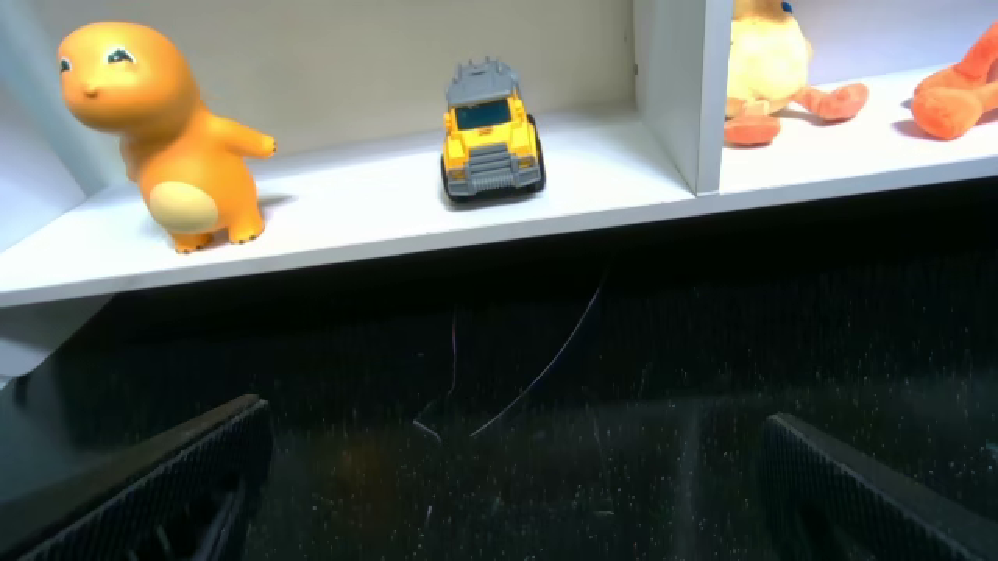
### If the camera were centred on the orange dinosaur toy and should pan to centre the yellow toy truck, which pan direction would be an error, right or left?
left

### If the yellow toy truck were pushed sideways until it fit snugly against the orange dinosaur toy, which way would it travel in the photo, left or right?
left

